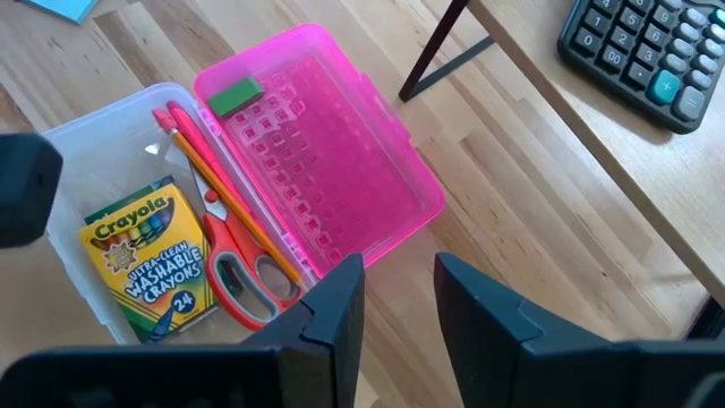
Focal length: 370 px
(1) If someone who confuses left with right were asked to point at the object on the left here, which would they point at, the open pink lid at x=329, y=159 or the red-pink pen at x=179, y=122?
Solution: the open pink lid
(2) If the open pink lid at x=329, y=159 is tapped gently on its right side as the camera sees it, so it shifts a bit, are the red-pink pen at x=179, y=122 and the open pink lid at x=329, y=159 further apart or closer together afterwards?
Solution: closer together
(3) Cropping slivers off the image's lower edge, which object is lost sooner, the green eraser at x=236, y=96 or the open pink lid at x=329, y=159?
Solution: the open pink lid
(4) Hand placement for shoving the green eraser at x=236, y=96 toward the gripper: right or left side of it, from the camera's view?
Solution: left
